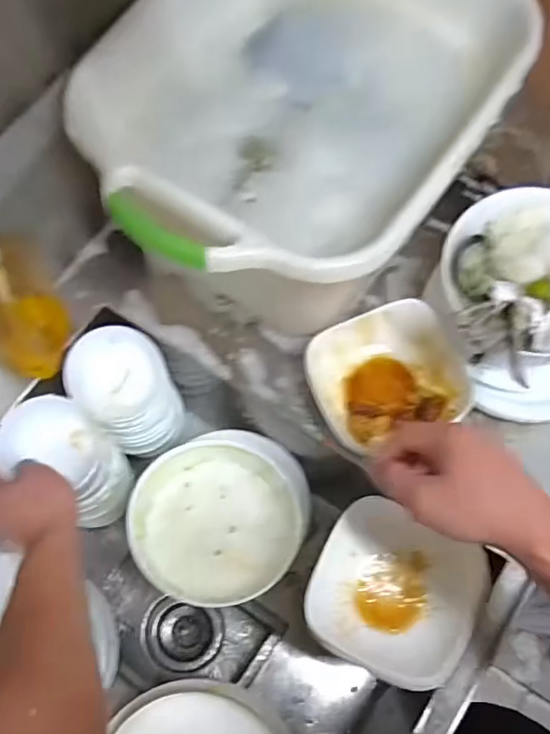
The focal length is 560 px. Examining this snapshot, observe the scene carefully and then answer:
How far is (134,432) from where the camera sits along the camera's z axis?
0.68 m

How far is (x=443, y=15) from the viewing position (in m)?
0.67

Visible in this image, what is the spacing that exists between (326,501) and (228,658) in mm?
282

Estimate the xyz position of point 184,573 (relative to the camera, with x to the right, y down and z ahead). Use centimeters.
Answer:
(-10.5, 24.1, 60.2)

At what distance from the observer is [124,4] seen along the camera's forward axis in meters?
0.64

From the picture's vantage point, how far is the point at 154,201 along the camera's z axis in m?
0.52

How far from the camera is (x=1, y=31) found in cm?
53.6

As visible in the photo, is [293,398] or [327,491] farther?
[327,491]

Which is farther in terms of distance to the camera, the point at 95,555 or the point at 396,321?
the point at 95,555

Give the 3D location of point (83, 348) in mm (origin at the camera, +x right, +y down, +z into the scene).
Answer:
(-221, -11, 657)

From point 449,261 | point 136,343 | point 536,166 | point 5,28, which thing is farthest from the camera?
point 536,166

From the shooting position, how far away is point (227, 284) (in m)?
0.68

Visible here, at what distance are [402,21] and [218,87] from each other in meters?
0.20

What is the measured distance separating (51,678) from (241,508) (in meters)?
0.33

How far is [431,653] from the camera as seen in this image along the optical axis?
486 millimetres

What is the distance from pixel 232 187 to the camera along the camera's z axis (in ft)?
2.05

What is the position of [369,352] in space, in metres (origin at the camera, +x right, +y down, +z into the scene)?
(0.104, -0.006, 0.638)

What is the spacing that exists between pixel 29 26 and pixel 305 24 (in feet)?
0.94

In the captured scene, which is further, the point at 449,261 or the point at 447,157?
the point at 449,261

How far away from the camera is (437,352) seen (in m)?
0.63

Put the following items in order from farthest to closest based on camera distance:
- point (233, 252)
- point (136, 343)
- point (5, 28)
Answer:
point (136, 343), point (5, 28), point (233, 252)

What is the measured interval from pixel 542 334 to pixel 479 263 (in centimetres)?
11.4

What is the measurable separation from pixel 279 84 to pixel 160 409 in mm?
379
